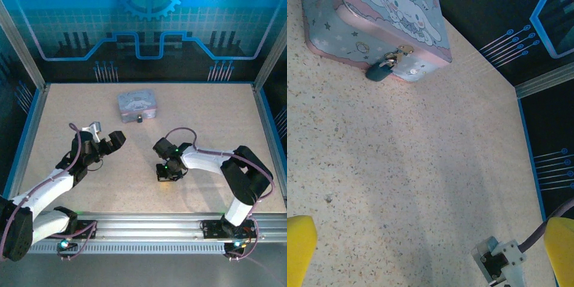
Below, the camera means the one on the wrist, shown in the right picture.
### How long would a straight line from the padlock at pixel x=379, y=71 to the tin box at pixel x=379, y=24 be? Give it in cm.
Approximately 6.9 cm

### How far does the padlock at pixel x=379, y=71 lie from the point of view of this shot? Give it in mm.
Approximately 287 mm

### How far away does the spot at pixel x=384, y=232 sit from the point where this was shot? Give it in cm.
Approximately 25.5 cm

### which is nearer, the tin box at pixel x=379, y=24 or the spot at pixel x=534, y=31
The tin box at pixel x=379, y=24

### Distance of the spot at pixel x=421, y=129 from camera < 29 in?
Yes

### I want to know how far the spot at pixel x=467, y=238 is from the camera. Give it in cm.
Approximately 37.0 cm

